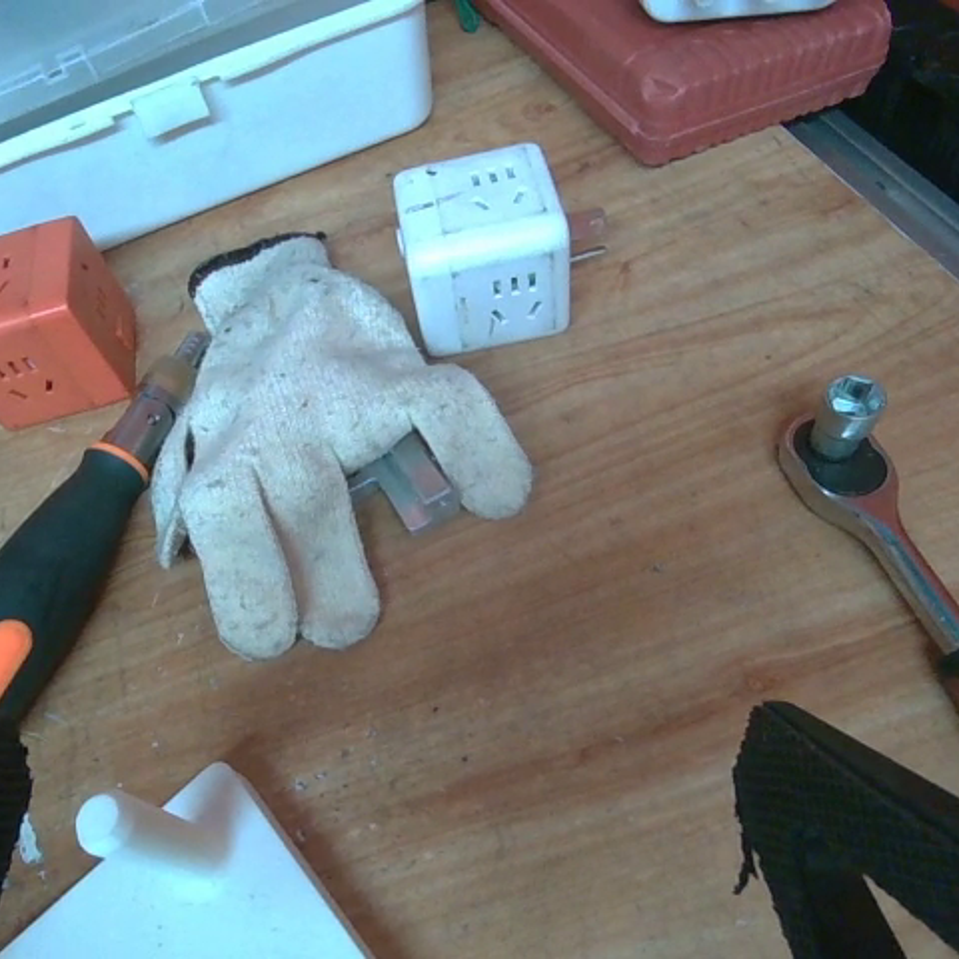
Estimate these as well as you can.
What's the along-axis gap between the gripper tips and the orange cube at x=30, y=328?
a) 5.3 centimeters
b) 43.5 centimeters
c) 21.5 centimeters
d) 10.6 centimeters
c
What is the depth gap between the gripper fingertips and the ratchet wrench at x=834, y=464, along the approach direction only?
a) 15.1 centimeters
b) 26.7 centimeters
a
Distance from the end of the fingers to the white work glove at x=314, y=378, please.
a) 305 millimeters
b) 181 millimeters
b
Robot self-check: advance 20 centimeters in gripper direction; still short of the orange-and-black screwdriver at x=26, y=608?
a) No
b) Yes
a
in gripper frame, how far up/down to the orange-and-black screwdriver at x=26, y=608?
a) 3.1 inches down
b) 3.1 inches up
a
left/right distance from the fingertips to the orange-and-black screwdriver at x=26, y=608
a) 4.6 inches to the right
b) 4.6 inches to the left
b
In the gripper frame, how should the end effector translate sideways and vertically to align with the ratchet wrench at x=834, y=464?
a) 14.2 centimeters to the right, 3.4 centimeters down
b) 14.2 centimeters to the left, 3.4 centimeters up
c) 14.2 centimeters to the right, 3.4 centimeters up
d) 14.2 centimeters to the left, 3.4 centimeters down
a
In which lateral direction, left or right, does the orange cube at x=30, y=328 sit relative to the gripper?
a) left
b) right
a
